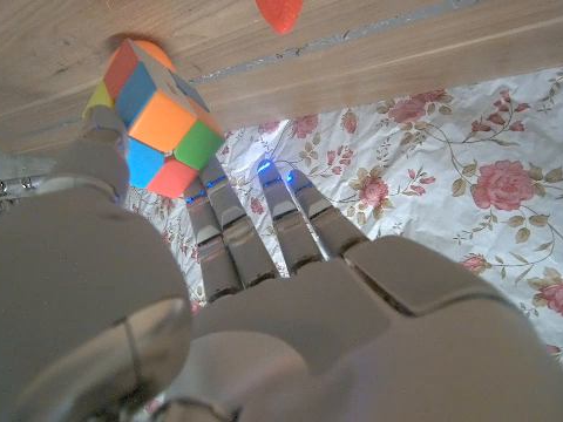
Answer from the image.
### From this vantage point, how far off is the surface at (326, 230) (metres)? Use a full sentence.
Along the camera's viewing axis, the surface at (326, 230) is 0.123 m out.

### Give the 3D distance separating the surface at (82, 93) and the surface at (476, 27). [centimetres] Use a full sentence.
distance from the surface at (82, 93) to the surface at (476, 27) is roughly 55.1 cm

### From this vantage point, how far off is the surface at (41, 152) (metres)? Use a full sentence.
The range from the camera to the surface at (41, 152) is 0.724 m.

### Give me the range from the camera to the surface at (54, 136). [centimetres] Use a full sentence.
The surface at (54, 136) is at a depth of 58.8 cm.

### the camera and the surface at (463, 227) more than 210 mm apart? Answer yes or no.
yes

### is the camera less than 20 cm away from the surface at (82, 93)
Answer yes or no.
no

